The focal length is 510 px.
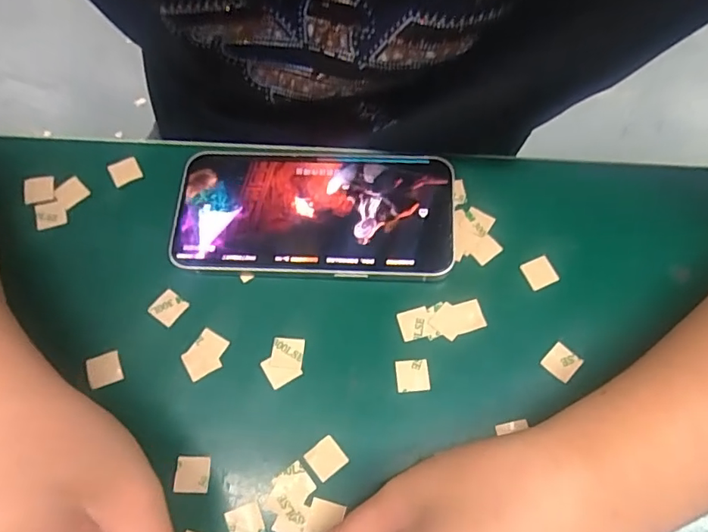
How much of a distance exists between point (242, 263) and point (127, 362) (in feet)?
0.241

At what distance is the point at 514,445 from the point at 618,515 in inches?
1.59

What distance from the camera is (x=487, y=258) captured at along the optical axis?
0.269m

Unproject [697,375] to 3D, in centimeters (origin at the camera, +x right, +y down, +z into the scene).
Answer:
(12.8, 4.1, 18.4)

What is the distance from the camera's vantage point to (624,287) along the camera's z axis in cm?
25.8

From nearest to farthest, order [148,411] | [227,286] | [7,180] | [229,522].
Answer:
[229,522]
[148,411]
[227,286]
[7,180]

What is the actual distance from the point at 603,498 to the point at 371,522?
0.083 metres

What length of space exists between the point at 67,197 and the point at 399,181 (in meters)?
0.182

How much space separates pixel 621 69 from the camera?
0.734ft

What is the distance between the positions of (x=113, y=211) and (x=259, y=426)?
0.486 ft

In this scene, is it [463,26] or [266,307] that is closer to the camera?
[463,26]

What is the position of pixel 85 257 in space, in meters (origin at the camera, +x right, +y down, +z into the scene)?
(-0.143, -0.004, 0.281)

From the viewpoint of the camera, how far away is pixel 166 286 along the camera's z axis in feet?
0.876

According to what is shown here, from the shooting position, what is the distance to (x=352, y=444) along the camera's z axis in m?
0.229

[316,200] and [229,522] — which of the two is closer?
[229,522]

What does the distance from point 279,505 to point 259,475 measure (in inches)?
0.64

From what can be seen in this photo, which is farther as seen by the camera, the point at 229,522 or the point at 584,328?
the point at 584,328

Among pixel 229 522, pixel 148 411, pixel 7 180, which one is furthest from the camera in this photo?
pixel 7 180

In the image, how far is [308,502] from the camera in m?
0.218

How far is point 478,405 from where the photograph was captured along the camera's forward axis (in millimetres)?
235

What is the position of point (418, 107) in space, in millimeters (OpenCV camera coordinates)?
(36, -86, 292)

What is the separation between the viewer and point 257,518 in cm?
21.6

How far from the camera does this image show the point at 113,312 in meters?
0.265
